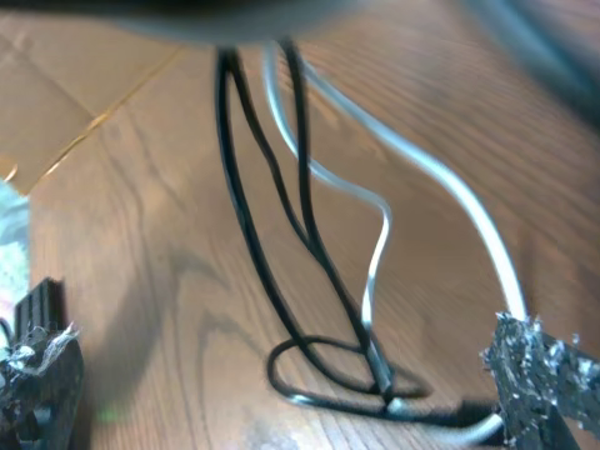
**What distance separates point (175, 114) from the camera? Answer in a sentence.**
Its depth is about 618 mm.

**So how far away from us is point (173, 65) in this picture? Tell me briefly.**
731 mm.

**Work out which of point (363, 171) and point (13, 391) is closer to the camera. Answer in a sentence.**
The closer one is point (13, 391).

